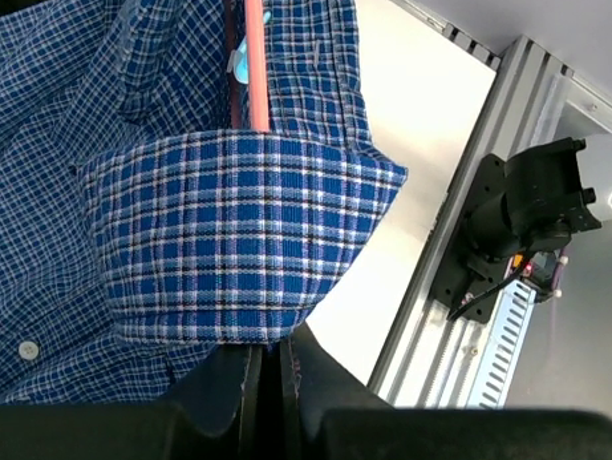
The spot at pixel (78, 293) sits 369 mm from the camera.
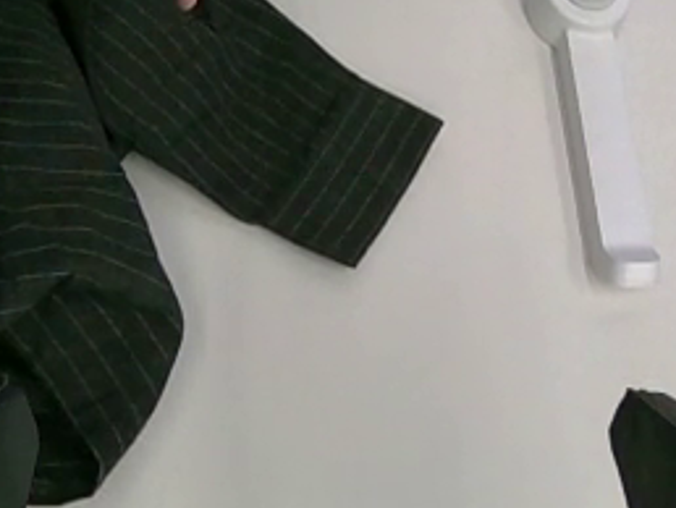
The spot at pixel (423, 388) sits 517 mm from the camera.
